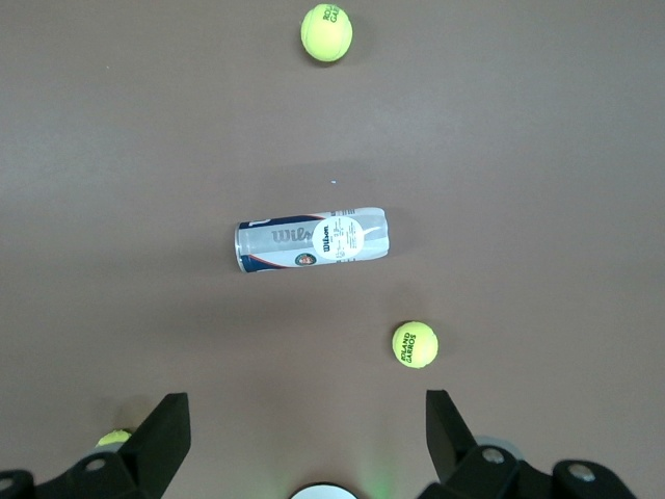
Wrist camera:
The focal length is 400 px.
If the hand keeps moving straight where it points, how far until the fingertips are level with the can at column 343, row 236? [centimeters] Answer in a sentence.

Only counting the approach direction, the can at column 343, row 236 is forward of the fingertip plane by 39 centimeters.

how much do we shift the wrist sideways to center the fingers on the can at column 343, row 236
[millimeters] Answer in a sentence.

For the fingers to line up with the can at column 343, row 236, the hand should shift 26 millimeters right.

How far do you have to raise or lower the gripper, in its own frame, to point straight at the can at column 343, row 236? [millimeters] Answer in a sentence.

In the gripper's own frame, the vertical correction needed to align with the can at column 343, row 236 is 35 millimeters up.

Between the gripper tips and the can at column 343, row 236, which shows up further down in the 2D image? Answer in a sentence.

The gripper tips are further down in the 2D image.

